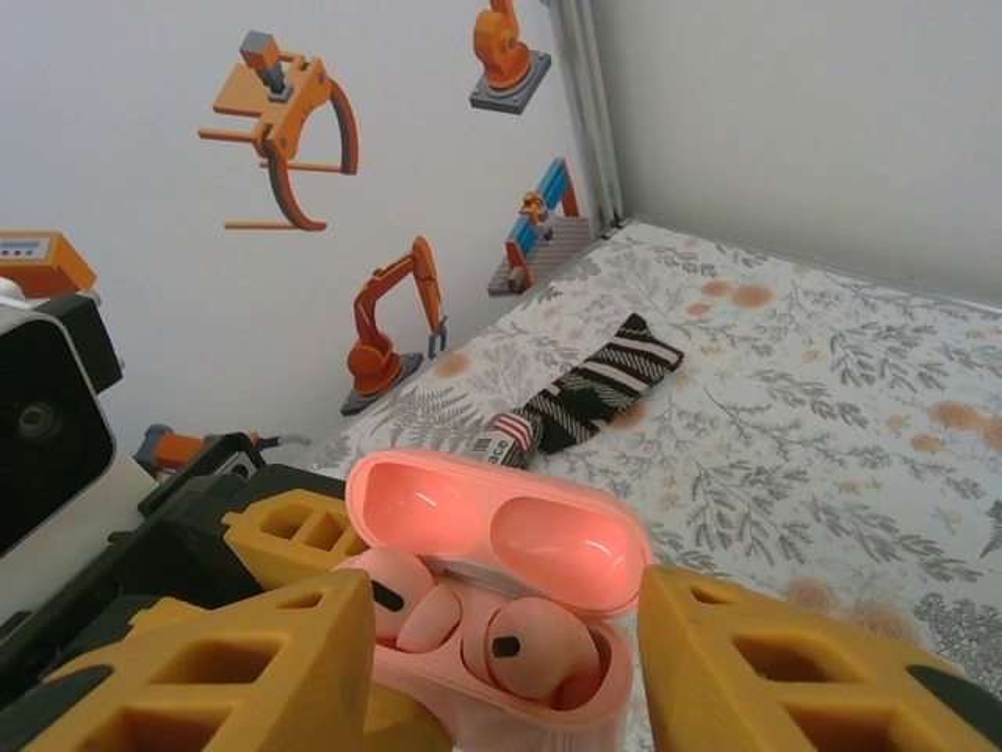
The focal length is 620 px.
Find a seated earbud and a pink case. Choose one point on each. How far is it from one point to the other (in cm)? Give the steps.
Seated earbud: pixel (540, 646), depth ≈ 9.6 cm
Pink case: pixel (506, 533), depth ≈ 11.2 cm
Offset in the image plane ≈ 1.4 cm
Depth offset = 11.2 - 9.6 = 1.6 cm
Straight-line distance = √(offset in the image plane² + depth offset²) = √(1.4² + 1.6²) = 2.1 cm
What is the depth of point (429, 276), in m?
0.759
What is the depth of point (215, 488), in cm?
15.7
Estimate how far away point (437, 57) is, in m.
0.659
